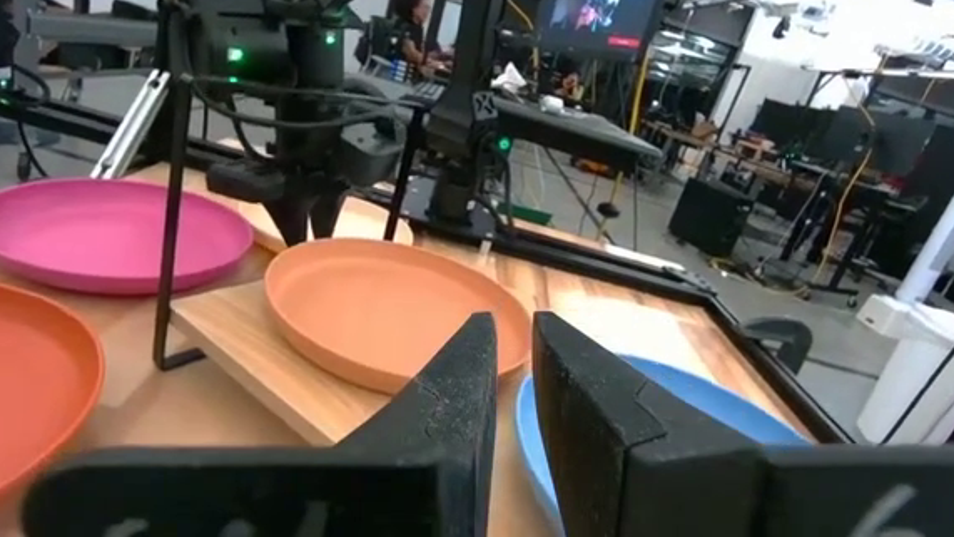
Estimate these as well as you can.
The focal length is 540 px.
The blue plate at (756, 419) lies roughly 12.1 inches from the fingertips.
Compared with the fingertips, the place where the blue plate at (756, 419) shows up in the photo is lower.
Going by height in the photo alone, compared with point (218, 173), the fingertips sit lower.
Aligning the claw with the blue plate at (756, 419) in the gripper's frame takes 6.8 inches right and 6.8 inches down.
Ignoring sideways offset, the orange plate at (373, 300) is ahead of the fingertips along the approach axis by 10.4 inches.
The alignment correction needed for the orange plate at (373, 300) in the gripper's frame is 3.2 inches left and 5.0 inches down.
